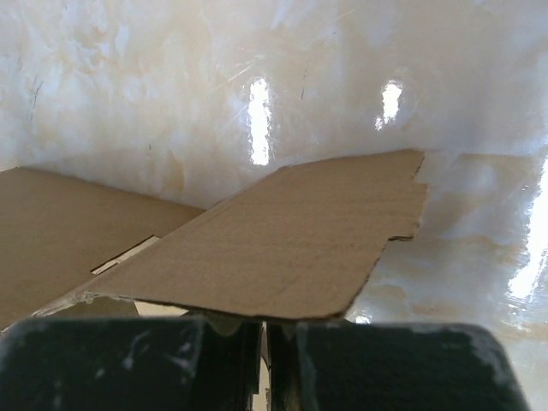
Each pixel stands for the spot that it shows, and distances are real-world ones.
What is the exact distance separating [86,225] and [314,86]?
0.116 m

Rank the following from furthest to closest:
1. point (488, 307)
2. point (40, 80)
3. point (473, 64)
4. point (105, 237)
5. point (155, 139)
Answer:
1. point (40, 80)
2. point (155, 139)
3. point (105, 237)
4. point (488, 307)
5. point (473, 64)

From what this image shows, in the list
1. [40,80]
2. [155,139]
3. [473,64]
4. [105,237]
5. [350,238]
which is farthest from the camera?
[40,80]

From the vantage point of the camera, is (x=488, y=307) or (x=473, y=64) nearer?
(x=473, y=64)

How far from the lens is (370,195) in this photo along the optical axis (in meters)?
0.082

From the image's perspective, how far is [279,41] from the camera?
0.117 meters

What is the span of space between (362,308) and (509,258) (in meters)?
0.057

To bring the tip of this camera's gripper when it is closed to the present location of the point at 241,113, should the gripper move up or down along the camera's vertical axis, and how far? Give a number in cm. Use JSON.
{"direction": "up", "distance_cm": 5.8}

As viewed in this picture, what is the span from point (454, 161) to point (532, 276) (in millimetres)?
43

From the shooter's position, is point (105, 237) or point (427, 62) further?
point (105, 237)

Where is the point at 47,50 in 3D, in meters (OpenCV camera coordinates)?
(-0.124, -0.086, 0.181)

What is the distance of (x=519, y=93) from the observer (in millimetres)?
89

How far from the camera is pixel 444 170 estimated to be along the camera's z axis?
10.5 centimetres

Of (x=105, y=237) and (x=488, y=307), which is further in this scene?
(x=105, y=237)

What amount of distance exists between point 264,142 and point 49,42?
14.0 cm

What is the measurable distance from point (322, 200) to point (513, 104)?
5.9cm

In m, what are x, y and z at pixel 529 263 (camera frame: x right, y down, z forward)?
(0.079, 0.017, 0.102)

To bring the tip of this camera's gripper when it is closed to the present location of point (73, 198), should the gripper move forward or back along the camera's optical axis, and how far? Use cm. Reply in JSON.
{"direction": "forward", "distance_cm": 3.2}

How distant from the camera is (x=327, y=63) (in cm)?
11.1

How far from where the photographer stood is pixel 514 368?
11.5 centimetres

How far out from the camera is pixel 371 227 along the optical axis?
69 millimetres

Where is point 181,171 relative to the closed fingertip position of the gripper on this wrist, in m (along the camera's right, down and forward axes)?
(-0.041, -0.038, 0.013)

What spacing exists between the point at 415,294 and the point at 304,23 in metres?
0.103

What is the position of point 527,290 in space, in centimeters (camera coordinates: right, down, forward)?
(8.0, 2.6, 10.5)

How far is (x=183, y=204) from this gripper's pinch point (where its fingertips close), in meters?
0.051

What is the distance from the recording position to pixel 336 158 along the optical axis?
4.75 inches

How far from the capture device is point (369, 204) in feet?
0.257
